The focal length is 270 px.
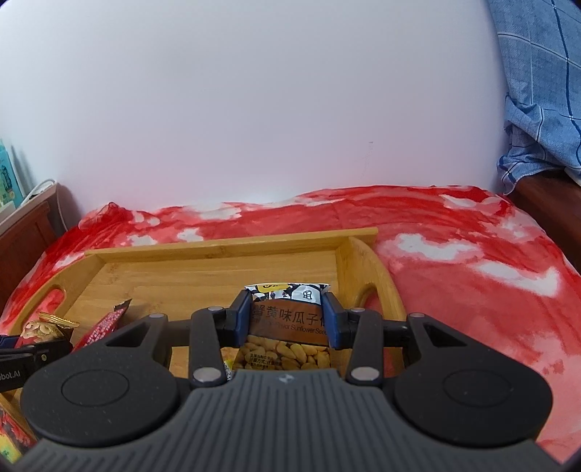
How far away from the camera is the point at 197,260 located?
281 mm

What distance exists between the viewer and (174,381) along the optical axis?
0.05 m

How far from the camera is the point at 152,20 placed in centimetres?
31.6

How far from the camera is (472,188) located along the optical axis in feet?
1.26

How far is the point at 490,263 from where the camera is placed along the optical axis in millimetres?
219

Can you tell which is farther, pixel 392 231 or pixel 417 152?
pixel 417 152

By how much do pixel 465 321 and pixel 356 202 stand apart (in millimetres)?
256

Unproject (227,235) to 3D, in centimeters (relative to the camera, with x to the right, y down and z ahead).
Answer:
(-8.0, 0.6, 36.1)

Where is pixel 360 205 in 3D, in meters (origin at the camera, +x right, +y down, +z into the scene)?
(0.108, -0.038, 0.387)

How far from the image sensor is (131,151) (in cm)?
45.0

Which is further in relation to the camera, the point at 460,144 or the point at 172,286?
the point at 460,144

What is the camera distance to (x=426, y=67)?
329 millimetres

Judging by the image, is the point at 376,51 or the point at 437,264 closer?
the point at 437,264

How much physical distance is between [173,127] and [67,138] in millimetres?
299

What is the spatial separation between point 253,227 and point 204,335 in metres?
0.30

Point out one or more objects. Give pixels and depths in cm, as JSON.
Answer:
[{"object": "tray", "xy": [217, 250], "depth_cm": 27.7}, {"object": "dark red sachet", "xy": [105, 322], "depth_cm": 18.7}, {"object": "sunflower seed packet", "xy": [286, 320], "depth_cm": 12.4}]

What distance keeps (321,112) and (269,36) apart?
14.8cm

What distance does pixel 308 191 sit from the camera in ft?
1.52
